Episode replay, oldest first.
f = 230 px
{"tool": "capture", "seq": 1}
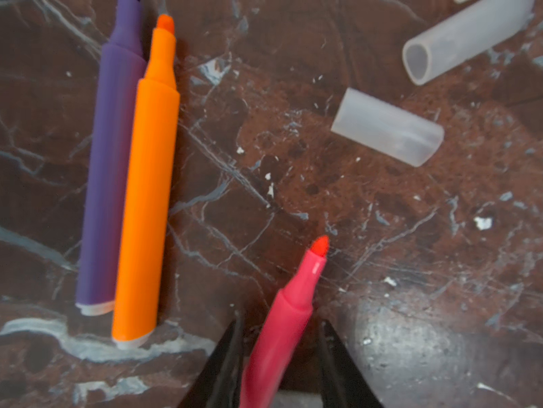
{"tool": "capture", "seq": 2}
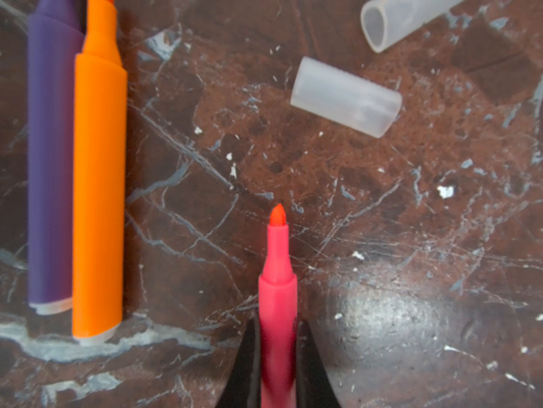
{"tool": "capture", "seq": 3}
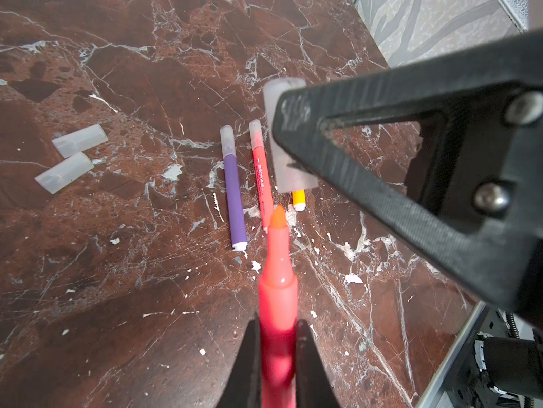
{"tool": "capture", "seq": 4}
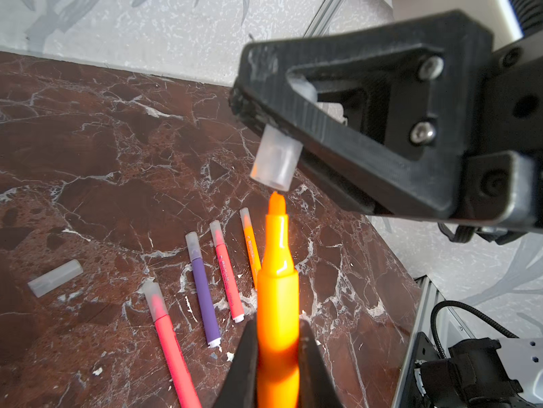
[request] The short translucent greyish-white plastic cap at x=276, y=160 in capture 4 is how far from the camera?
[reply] 8.0 centimetres.
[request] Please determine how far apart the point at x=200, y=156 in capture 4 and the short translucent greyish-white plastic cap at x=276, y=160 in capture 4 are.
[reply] 37.5 centimetres.
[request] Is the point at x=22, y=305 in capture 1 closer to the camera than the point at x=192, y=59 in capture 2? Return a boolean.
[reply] False
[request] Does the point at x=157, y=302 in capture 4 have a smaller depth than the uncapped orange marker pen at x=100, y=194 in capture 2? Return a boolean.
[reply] False
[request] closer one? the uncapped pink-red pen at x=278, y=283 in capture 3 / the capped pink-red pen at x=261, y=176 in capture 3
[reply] The uncapped pink-red pen.
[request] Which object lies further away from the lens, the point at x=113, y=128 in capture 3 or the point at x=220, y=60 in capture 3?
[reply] The point at x=220, y=60 in capture 3.
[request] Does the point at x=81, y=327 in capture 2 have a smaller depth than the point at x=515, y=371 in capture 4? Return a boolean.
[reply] True
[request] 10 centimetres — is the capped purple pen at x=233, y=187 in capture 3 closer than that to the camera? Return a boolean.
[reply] False
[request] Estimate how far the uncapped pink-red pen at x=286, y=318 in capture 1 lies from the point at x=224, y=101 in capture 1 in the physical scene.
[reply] 8.4 centimetres.
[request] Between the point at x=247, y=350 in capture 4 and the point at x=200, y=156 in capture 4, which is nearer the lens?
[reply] The point at x=247, y=350 in capture 4.
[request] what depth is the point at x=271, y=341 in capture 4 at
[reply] 7.0 centimetres.
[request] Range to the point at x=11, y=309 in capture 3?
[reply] 16.1 centimetres.
